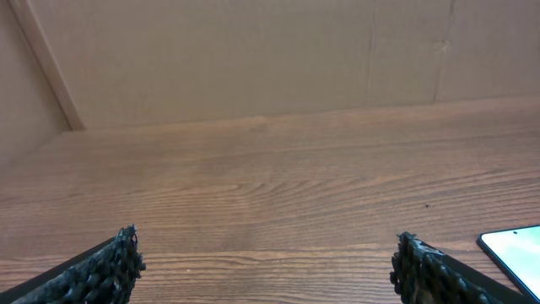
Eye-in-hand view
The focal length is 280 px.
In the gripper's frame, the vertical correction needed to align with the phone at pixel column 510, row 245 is 4.9 inches down.
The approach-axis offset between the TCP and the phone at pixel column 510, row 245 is 5.0 inches.
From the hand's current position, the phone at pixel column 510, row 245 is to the right.
